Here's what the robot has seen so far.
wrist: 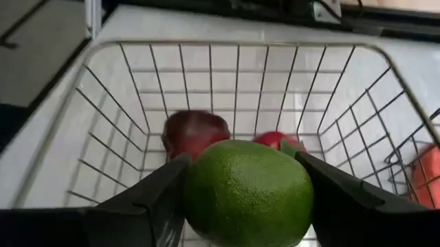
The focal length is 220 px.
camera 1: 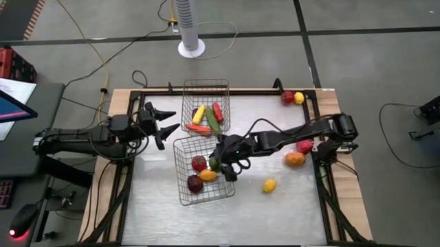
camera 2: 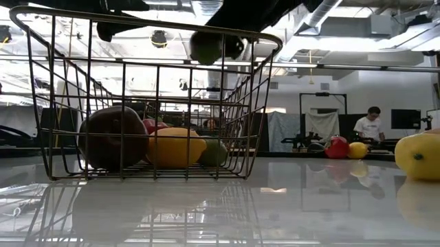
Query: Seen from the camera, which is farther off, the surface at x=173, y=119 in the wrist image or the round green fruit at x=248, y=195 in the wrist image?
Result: the surface at x=173, y=119 in the wrist image
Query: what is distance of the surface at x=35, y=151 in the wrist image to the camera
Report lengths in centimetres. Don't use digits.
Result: twenty-nine centimetres
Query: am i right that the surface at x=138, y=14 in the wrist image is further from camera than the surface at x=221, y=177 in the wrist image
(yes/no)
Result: yes
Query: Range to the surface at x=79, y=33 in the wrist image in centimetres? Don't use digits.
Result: forty-four centimetres
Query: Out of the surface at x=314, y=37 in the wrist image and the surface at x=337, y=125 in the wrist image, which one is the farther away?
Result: the surface at x=314, y=37 in the wrist image
